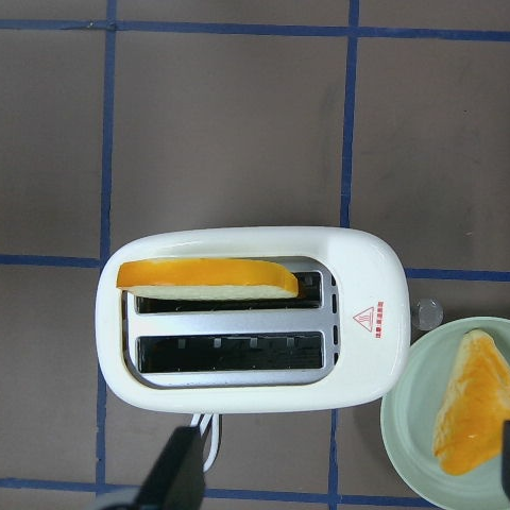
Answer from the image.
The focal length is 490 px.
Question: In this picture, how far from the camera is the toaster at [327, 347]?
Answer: about 13.6 in

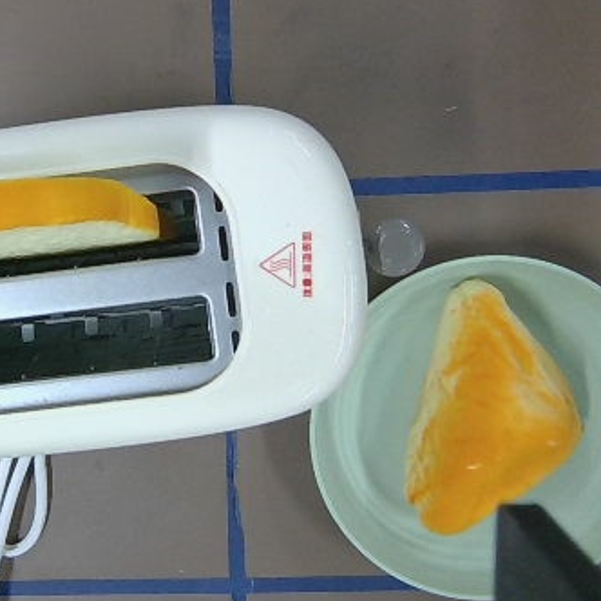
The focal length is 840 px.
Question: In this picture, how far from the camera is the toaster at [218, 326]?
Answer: about 12.8 in

